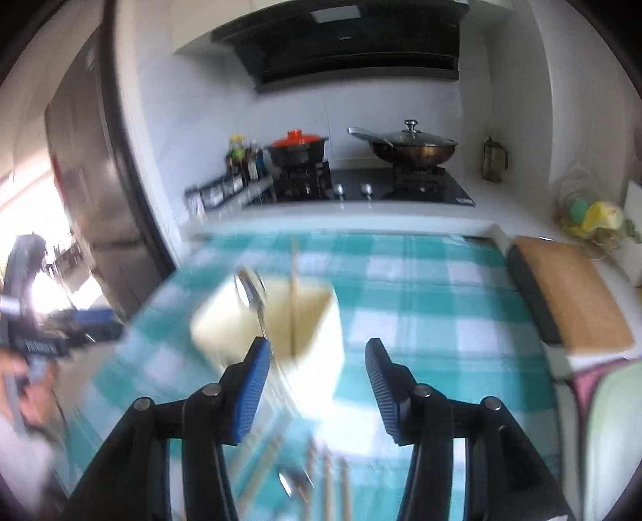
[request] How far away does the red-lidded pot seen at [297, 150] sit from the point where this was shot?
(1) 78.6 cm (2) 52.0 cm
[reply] (1) 78.6 cm
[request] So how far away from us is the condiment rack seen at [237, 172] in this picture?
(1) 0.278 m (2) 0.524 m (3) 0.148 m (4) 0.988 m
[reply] (4) 0.988 m
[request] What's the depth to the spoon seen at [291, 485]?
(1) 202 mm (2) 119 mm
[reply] (1) 202 mm
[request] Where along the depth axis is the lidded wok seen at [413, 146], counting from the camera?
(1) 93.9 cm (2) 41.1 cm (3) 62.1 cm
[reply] (3) 62.1 cm
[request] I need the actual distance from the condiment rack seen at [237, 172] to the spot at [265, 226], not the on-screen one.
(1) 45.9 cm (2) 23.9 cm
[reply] (1) 45.9 cm
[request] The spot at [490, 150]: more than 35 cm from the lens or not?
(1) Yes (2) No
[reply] (1) Yes
